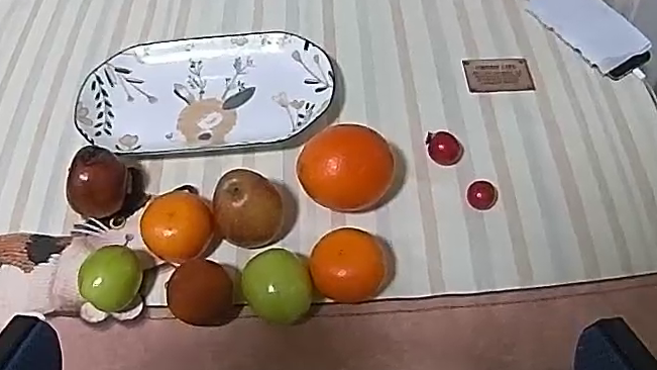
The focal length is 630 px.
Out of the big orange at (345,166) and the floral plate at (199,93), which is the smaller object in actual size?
The big orange.
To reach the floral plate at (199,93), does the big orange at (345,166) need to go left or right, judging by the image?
Left.
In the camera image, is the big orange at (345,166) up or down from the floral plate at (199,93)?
Down.
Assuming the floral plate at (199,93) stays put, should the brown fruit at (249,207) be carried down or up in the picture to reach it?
Up.
